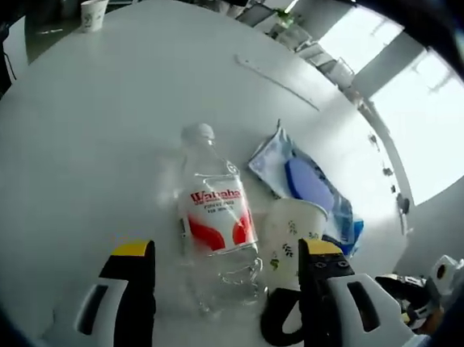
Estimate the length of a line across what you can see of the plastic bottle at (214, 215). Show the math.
Actual size ≈ 4.8 cm
Edge pixels: (184, 222), (249, 209)
Size in pixels = sqrt((249 - 184)^2 + (222 - 209)^2) = 66 px
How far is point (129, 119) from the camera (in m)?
0.173
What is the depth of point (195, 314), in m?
0.115
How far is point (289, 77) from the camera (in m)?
0.460
